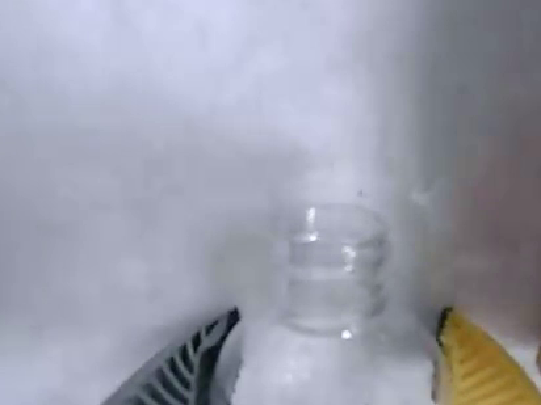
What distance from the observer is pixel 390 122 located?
10.7 centimetres

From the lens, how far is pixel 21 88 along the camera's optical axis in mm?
111

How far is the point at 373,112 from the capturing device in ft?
0.350

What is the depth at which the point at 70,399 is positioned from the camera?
136 mm

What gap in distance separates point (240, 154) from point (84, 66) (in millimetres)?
31

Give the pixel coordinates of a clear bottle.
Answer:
(336, 273)

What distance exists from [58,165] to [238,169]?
0.109ft

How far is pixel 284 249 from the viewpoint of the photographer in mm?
115

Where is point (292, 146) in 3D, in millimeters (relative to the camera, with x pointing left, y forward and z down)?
(-4, 110, -10)

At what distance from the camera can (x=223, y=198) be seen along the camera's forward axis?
115 millimetres

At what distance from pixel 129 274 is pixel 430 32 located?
74 mm

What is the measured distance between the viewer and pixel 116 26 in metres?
0.106

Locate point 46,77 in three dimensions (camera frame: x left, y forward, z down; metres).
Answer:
(0.039, 0.110, -0.022)

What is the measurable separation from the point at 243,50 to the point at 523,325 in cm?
8.0

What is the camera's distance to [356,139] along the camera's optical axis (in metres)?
0.109
